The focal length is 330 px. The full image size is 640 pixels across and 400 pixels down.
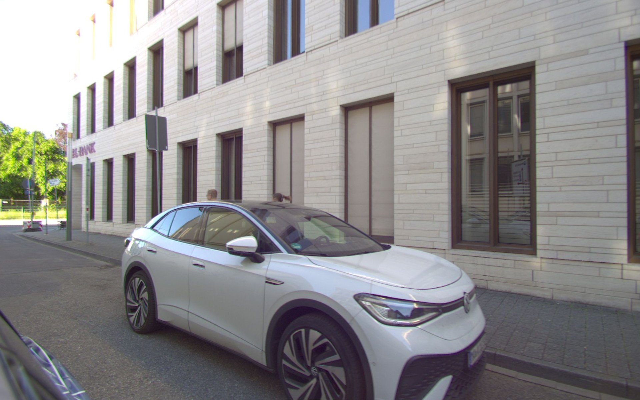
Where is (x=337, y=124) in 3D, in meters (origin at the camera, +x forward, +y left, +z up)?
(7.56, -0.50, 1.63)

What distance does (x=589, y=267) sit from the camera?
4750 mm

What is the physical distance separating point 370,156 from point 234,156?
528 cm

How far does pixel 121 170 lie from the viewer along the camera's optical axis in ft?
49.5

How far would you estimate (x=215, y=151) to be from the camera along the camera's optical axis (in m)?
10.5

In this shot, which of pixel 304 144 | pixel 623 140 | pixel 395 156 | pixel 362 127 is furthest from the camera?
pixel 304 144

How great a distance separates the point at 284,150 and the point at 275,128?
2.10 ft

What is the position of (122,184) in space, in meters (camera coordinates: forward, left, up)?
(15.04, 8.69, 0.64)

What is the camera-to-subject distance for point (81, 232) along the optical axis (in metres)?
18.1

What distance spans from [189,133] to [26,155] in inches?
1590

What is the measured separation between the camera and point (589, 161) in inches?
188

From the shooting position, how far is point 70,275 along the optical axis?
754 cm

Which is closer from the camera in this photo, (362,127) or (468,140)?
(468,140)

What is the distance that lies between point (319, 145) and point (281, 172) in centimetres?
159

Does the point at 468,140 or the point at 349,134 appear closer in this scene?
the point at 468,140

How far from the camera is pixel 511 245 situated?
5652 mm

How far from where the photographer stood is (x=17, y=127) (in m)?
60.8

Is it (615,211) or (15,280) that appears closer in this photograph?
(615,211)

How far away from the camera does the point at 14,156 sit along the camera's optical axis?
145ft

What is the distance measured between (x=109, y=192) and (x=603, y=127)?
61.5 ft

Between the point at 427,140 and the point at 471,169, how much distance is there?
0.99 metres

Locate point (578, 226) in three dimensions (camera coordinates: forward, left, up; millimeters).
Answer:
(4841, -3837, -391)

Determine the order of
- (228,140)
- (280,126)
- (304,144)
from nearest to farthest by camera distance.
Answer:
(304,144) < (280,126) < (228,140)
